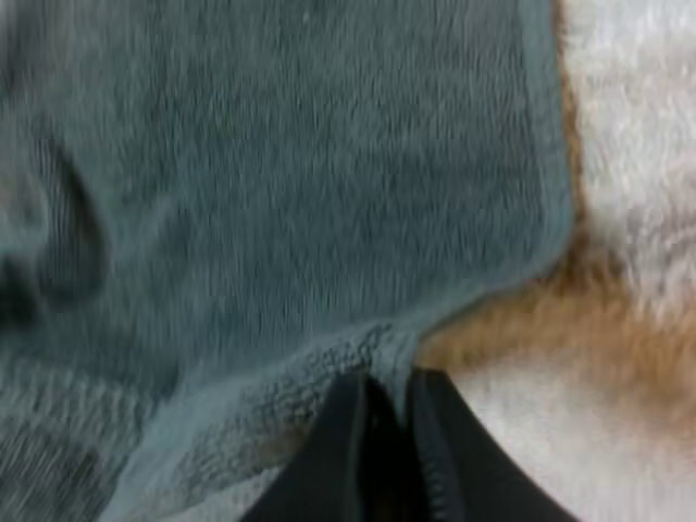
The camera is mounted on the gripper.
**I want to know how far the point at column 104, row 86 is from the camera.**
166 mm

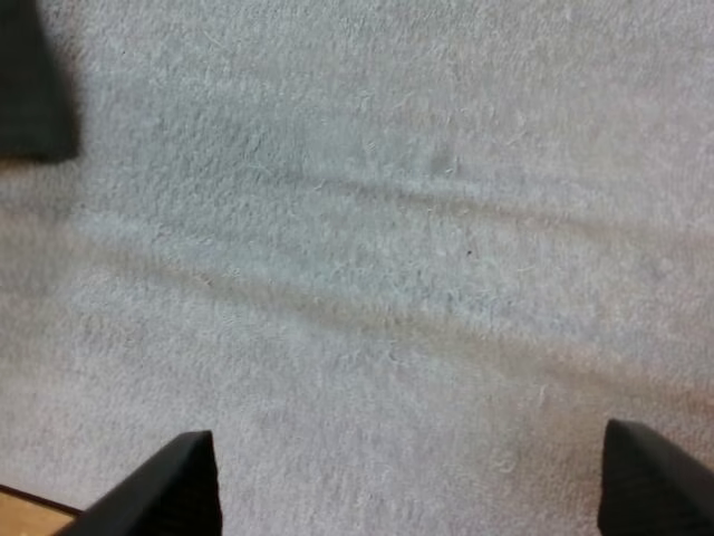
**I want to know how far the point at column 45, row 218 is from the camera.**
386 mm

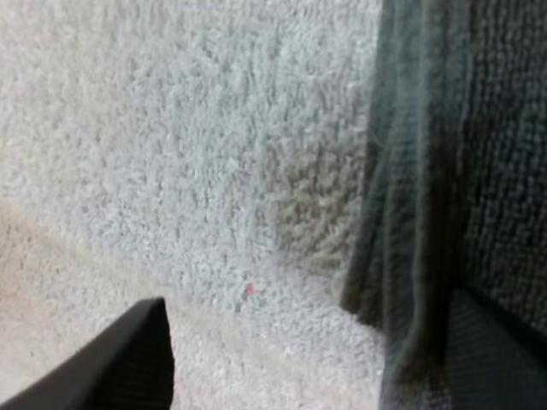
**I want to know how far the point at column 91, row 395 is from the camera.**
72 mm

